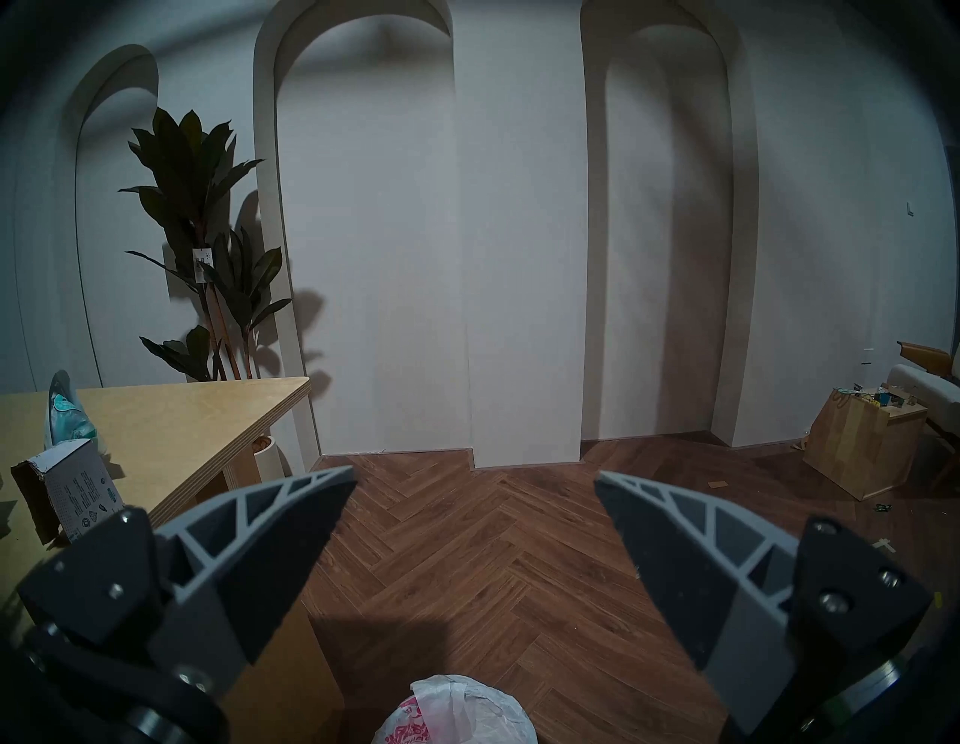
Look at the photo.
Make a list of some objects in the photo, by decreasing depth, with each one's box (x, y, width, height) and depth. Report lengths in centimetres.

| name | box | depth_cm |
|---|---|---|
| green potted plant | [121, 108, 169, 272] | 103.4 |
| white plastic bag | [372, 675, 165, 69] | 51.4 |

